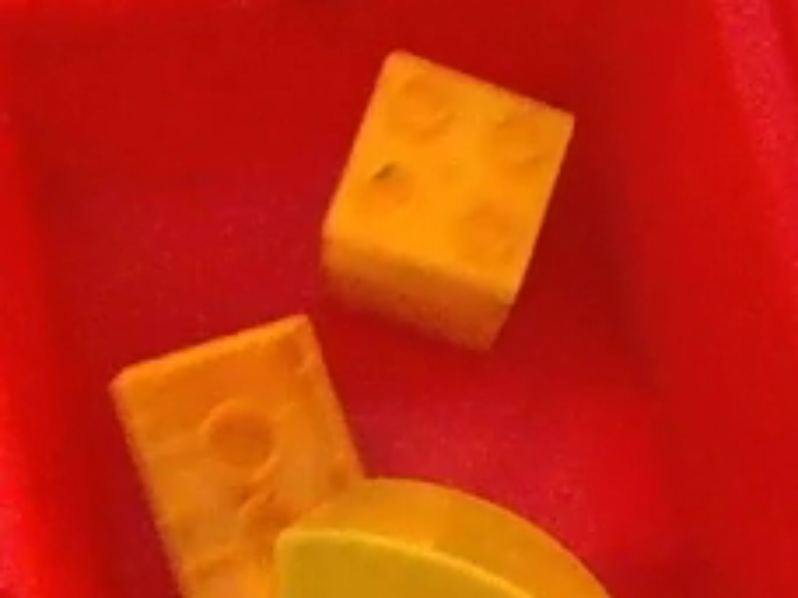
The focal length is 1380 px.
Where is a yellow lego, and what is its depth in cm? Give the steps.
Location: (453, 162)
Endpoints: (399, 318), (485, 85)
Size in pixels = sqrt((485 - 399)^2 + (318 - 85)^2) = 248 px
Physical size ≈ 4.2 cm
Depth = focal length * physical size / size in pixels = 1380 * 4.2 / 248 = 23.4 cm
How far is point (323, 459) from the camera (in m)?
0.222
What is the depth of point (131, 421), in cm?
21.5
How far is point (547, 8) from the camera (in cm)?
25.2
